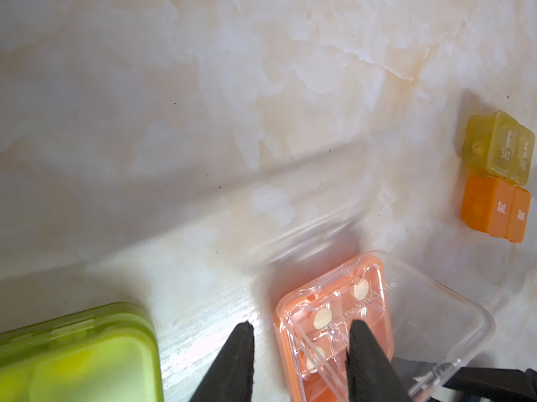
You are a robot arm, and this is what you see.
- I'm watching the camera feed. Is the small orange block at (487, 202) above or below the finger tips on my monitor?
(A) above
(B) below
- (A) above
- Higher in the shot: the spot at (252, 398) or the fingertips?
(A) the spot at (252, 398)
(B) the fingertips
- (B) the fingertips
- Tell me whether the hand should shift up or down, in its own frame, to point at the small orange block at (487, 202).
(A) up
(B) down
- (B) down
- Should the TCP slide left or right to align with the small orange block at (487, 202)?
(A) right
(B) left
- (A) right
